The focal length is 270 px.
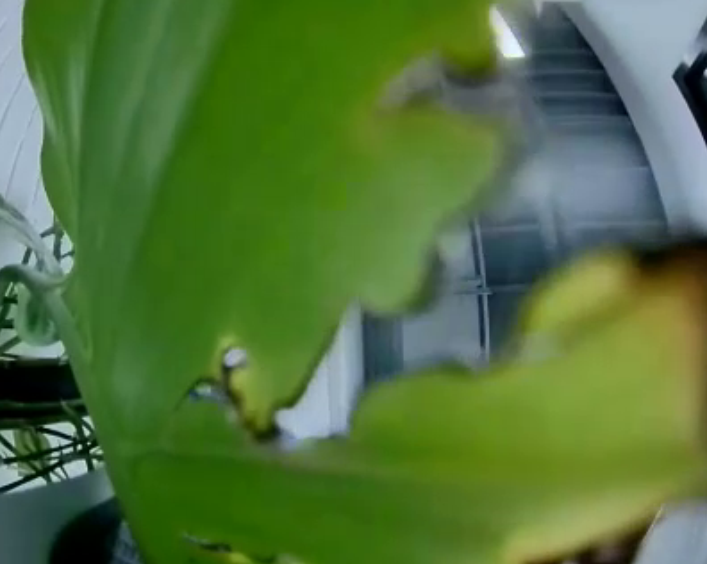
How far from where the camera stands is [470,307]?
1.945 metres

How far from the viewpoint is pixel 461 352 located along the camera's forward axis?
193.1 centimetres

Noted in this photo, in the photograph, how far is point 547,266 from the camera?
6.640 feet

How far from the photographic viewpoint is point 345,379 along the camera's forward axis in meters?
1.830

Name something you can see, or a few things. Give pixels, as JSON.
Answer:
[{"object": "large leaf", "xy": [281, 225]}]
